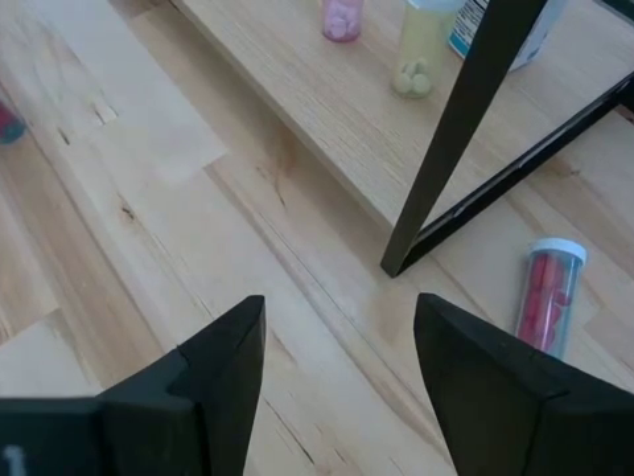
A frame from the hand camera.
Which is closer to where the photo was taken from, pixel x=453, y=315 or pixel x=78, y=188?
pixel x=453, y=315

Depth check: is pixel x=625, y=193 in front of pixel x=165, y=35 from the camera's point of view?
yes

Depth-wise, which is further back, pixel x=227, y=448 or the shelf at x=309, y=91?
the shelf at x=309, y=91

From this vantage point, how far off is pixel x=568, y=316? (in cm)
~22.0 centimetres

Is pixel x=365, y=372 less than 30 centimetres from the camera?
yes

